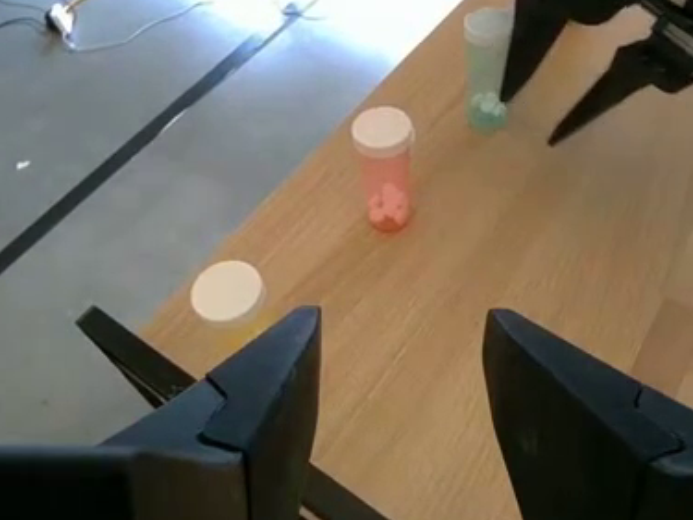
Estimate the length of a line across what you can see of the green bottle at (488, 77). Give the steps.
Actual size: about 6.5 cm
Edges: (488, 8), (488, 128)
Size in pixels = 128 - 8 = 120 px
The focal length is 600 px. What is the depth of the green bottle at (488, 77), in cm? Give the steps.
Depth = focal length * actual size / size in pixels = 600 * 6.5 / 120 = 32.5 cm
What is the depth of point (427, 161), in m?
0.339
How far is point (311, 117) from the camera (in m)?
1.962
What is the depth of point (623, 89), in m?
0.273
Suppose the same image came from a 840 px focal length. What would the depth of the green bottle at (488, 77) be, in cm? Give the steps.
Depth = focal length * actual size / size in pixels = 840 * 6.5 / 120 = 45.5 cm
